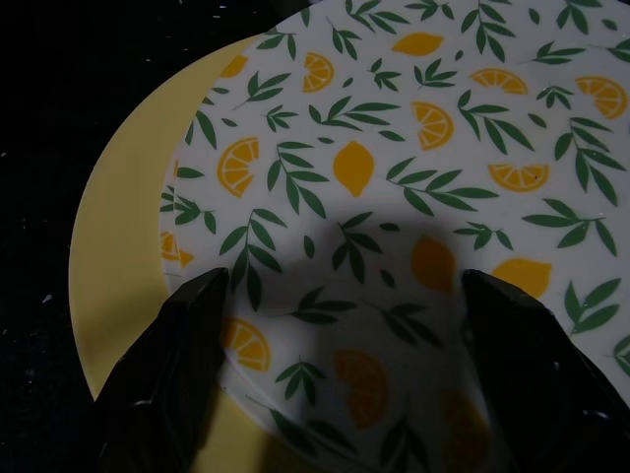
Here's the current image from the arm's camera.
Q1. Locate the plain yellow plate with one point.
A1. (127, 256)

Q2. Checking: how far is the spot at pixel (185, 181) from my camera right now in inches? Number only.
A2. 5.0

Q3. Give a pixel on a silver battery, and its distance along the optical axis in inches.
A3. can't see any silver battery

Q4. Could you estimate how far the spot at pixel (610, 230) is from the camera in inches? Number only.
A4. 4.2

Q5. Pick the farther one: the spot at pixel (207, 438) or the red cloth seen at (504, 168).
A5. not in this picture

